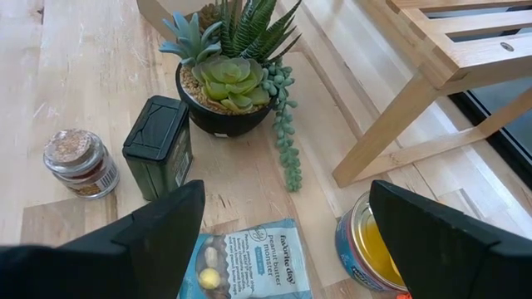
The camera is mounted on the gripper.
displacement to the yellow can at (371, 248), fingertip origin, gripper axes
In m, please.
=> right 0.077 m / down 0.098 m / forward 0.083 m
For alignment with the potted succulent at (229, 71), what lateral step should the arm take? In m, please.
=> left 0.043 m
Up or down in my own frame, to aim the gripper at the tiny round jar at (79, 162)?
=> down
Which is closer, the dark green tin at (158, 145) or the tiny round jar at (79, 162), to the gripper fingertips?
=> the dark green tin
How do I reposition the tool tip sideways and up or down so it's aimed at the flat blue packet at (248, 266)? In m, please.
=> left 0.023 m / down 0.106 m
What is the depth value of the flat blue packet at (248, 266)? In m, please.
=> 0.213 m
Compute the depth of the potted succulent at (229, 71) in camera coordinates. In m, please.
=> 0.243 m
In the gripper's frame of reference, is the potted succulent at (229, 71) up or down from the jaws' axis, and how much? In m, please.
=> up 0.037 m
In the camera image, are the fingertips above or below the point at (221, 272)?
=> above
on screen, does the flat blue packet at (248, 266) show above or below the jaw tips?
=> below
